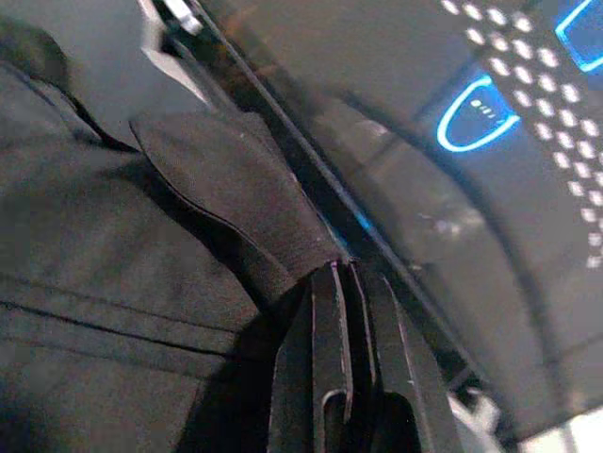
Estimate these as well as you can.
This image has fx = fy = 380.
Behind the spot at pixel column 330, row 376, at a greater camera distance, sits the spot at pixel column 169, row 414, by 2.4 cm.
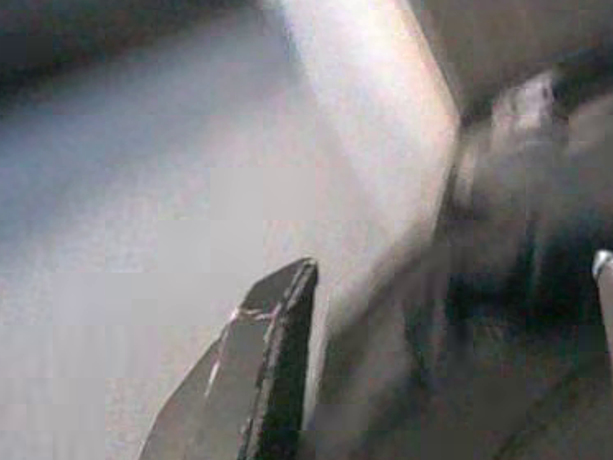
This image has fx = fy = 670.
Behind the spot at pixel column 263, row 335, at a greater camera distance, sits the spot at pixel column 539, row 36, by 38.3 cm.
